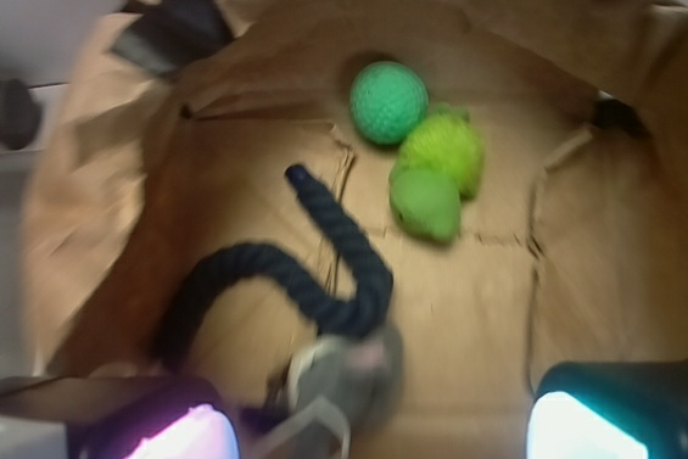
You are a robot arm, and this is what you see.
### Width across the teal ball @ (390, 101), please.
~4.1 centimetres

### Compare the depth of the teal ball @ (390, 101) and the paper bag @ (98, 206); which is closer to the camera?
the paper bag

